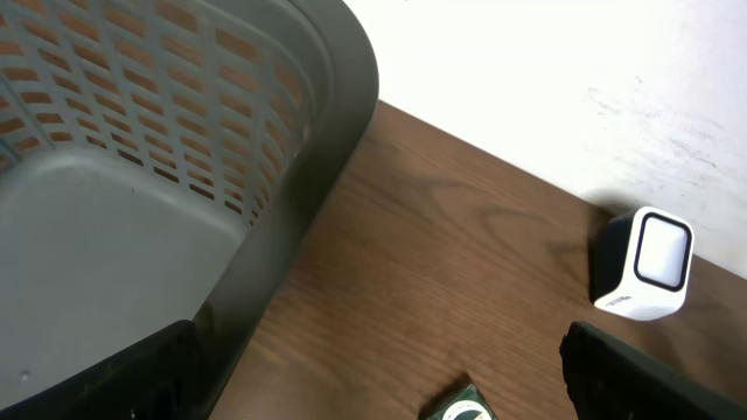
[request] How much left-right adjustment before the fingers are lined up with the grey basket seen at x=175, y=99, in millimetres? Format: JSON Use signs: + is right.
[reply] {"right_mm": -132}
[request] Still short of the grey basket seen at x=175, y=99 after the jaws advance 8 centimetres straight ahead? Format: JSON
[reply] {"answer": true}
